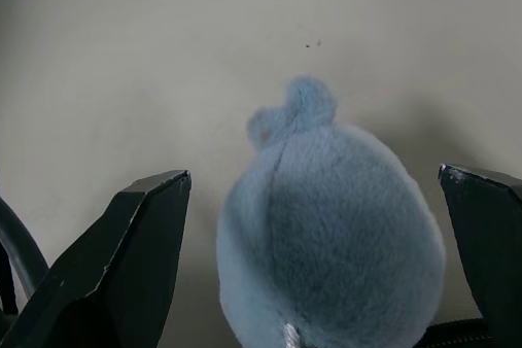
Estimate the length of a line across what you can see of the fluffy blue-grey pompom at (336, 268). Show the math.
Physical size ≈ 5.9 cm
Endpoints: (242, 174), (413, 345)
Size in the image = sqrt((413 - 242)^2 + (345 - 174)^2) = 242 px
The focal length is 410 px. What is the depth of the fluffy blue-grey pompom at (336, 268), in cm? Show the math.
Distance = focal length * physical size / size in the image = 410 * 5.9 / 242 = 10.0 cm
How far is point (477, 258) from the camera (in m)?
0.086
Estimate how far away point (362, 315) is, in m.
0.094
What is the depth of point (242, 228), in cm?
10.3
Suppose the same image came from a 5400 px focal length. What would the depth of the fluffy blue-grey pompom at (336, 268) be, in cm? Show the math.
Distance = focal length * physical size / size in the image = 5400 * 5.9 / 242 = 131.7 cm
